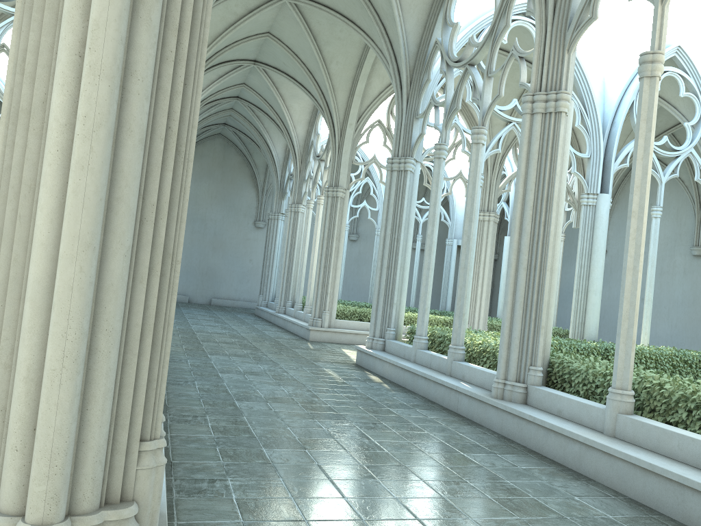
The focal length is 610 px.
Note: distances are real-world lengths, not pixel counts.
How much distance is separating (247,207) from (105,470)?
26.4 m

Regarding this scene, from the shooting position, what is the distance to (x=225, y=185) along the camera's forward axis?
2784cm

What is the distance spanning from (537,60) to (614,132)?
6.81m

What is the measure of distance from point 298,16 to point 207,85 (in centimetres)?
561

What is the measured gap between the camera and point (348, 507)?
4.11m

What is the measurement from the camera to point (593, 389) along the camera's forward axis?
6.67 m

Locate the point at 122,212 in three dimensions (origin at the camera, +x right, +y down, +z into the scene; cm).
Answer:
(-82, -18, 219)

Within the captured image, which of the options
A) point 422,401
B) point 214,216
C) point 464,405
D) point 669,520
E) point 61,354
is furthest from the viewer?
point 214,216

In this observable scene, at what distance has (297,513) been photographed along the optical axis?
12.8ft

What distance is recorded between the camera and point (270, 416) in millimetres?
6561

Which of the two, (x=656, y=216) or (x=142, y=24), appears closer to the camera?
(x=142, y=24)

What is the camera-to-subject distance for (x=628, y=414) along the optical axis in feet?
18.6

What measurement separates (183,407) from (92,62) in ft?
16.6

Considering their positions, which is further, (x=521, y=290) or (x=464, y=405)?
(x=464, y=405)

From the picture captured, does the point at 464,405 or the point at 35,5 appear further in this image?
the point at 464,405

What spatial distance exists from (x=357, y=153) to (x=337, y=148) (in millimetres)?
9353

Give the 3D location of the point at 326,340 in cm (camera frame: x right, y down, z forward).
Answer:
(-61, 200, 1580)

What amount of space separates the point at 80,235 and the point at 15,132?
531 millimetres

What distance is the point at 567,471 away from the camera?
5.66 metres

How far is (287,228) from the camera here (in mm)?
20530

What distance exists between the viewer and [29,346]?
210 cm

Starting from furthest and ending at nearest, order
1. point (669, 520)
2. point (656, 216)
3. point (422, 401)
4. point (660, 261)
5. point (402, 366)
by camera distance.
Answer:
point (660, 261), point (656, 216), point (402, 366), point (422, 401), point (669, 520)

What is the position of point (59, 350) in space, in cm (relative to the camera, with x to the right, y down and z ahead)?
(-98, 29, 204)
